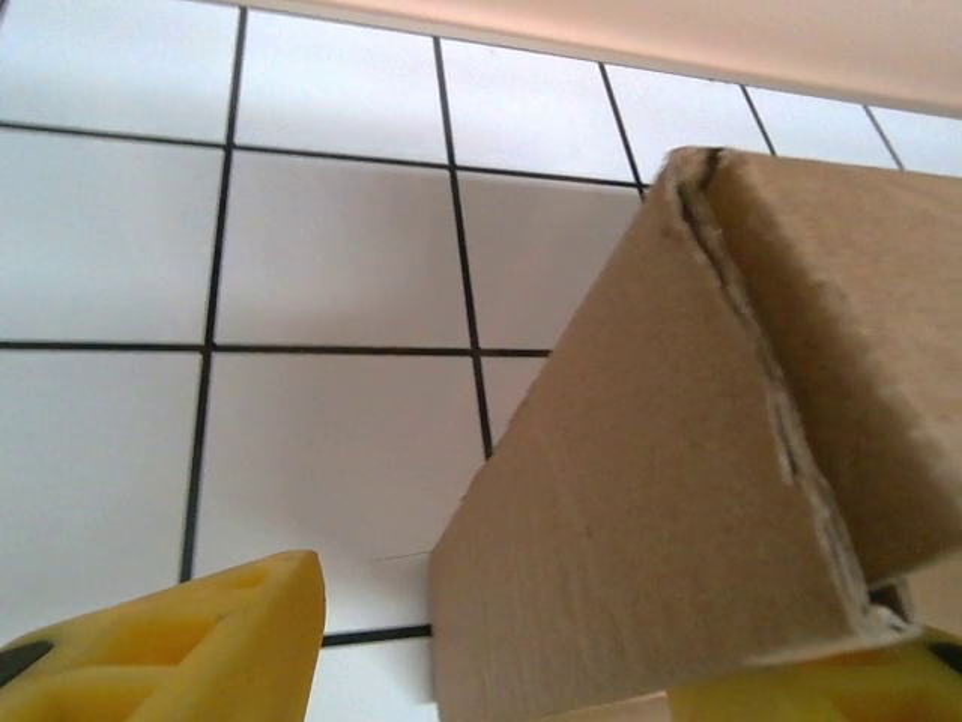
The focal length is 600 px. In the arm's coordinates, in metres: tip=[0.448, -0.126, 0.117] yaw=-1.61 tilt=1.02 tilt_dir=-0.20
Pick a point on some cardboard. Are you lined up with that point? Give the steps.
Cardboard: at (726, 458)
Where the gripper would land, going straight down: (396, 646)
Gap right in the picture ≈ 0.011 m
Gap up in the picture ≈ 0.003 m
Picture right, in the arm's axes = (cos(yaw), sin(yaw)) = (cos(-1.61), sin(-1.61)) = (-0.039, -0.999)
Picture up, in the arm's axes = (-sin(yaw), cos(yaw)) = (0.999, -0.039)
Move = gap right × picture right + gap up × picture up = 0.011 × (-0.039, -0.999) + 0.003 × (0.999, -0.039) = (0.003, -0.011) m
New position = tip + move = (0.448, -0.126) + (0.003, -0.011) = (0.451, -0.137) m
Distance to move = √(0.003² + (-0.011)²) = 0.011 m
Lined up (within 0.02 m)? 0.011 < 0.02, so yes
